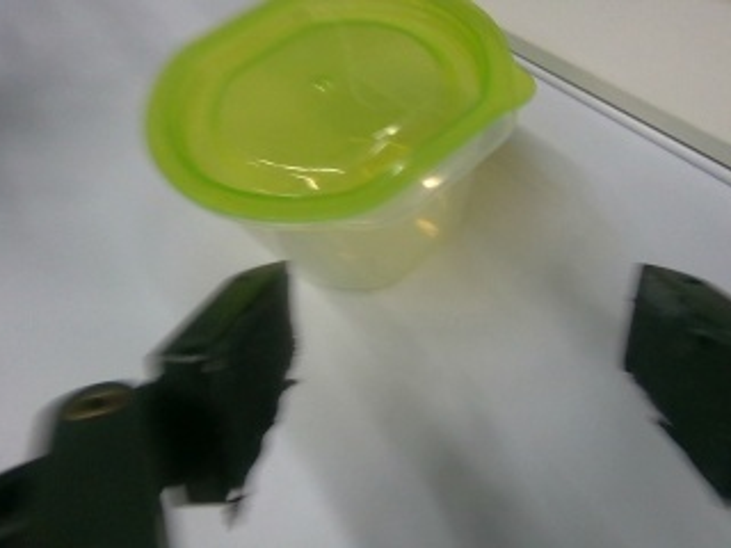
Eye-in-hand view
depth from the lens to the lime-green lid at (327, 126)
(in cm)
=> 13.8 cm
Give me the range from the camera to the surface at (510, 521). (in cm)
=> 12.7 cm
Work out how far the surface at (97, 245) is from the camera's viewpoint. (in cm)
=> 21.4 cm
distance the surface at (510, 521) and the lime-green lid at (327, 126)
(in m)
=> 0.117 m
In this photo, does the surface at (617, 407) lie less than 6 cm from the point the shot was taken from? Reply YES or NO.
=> NO
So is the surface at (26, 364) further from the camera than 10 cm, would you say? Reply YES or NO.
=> YES
